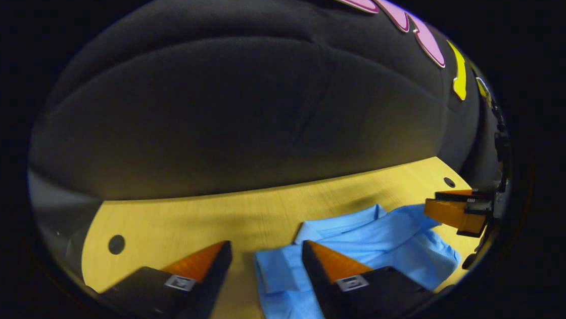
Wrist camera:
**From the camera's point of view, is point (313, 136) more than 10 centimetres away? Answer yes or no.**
Yes

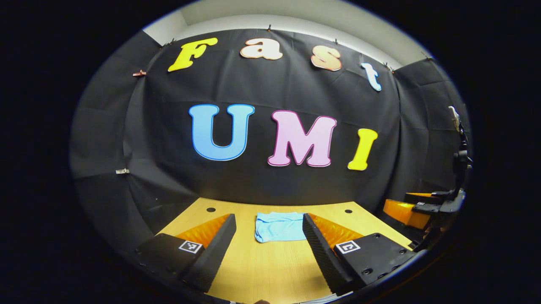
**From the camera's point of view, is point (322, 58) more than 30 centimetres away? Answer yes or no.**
Yes

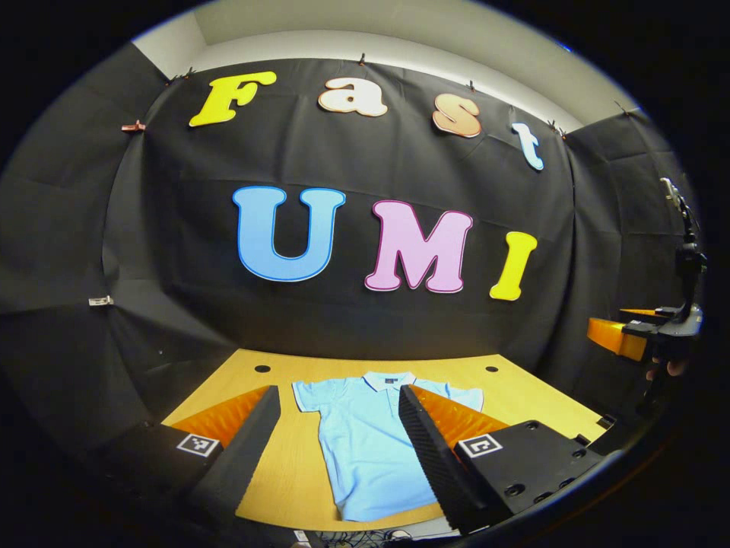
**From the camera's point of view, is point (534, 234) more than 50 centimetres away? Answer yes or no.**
Yes

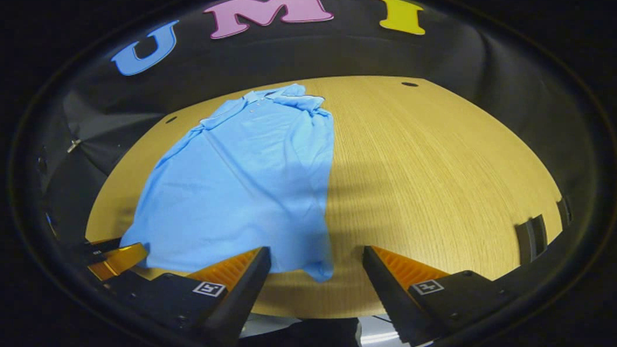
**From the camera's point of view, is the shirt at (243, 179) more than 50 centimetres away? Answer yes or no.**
No

